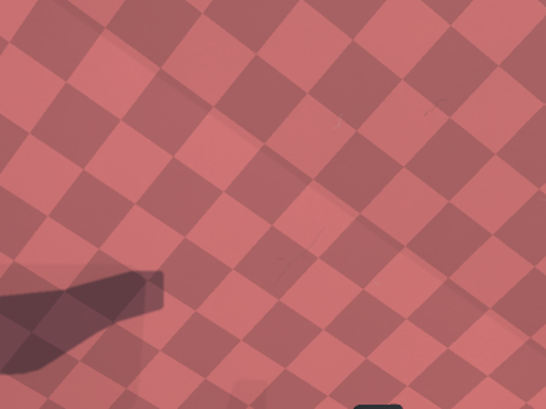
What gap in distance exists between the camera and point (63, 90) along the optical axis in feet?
0.411

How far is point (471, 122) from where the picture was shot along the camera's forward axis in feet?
0.459

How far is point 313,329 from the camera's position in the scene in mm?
153

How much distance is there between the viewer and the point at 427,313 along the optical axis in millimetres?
156

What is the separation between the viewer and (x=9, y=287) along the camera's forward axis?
13.9 centimetres

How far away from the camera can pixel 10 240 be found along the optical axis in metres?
0.135

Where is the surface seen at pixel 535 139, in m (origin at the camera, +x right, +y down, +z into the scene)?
(0.045, -0.012, 0.143)

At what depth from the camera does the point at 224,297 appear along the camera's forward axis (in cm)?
14.7

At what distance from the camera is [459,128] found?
0.459 ft

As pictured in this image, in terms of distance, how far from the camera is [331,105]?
13.4cm

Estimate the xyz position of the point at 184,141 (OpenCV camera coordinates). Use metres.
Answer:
(-0.016, -0.011, 0.133)

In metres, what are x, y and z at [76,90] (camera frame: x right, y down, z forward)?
(-0.033, -0.019, 0.126)
